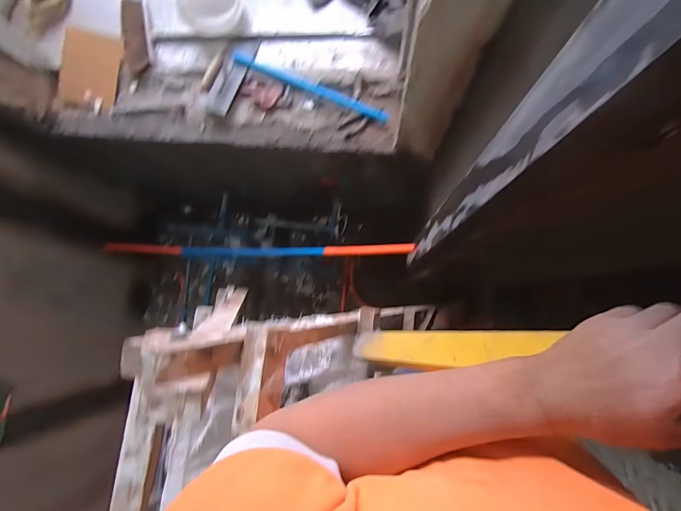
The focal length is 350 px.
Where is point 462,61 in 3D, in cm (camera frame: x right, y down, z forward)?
(23.0, -36.6, 65.4)

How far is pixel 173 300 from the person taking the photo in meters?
1.892

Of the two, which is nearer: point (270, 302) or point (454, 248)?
point (454, 248)

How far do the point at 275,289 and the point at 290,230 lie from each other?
33.8 cm

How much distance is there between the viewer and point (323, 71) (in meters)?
1.077

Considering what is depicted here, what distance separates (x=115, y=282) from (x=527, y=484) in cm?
195.3

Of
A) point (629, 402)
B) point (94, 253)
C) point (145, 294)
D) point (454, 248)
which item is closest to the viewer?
point (629, 402)

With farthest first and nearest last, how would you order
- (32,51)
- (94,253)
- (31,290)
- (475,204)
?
1. (94,253)
2. (31,290)
3. (32,51)
4. (475,204)

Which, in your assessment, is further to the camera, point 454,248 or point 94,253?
point 94,253

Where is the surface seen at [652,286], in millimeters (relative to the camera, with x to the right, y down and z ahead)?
(520, 52, 578)

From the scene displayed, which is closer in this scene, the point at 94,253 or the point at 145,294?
the point at 94,253

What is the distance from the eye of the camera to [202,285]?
1.921 m

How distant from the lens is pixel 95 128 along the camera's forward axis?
1.107 metres

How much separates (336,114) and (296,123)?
130 millimetres

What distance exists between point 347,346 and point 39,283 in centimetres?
138.7

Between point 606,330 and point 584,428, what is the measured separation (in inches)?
2.90

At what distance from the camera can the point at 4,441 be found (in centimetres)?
118.5

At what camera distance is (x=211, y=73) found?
1042mm

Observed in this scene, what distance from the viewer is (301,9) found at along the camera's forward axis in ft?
3.666

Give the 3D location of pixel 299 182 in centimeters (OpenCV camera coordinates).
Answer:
(-21.3, -38.1, 181.2)

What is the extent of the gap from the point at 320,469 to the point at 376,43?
46.06 inches

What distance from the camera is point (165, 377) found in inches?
11.30

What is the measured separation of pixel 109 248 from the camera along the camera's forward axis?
1696 millimetres
